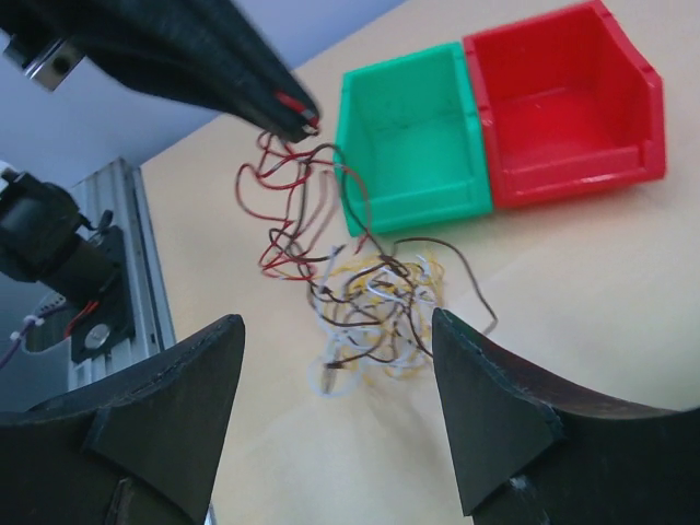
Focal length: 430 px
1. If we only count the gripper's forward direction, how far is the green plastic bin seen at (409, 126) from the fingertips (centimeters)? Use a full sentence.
Along the tool axis, the green plastic bin sits beyond the tool tip by 34.1 centimeters.
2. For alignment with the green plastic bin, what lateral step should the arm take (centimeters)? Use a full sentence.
With respect to the gripper tips, the lateral displacement of the green plastic bin is 7.0 centimeters to the right.
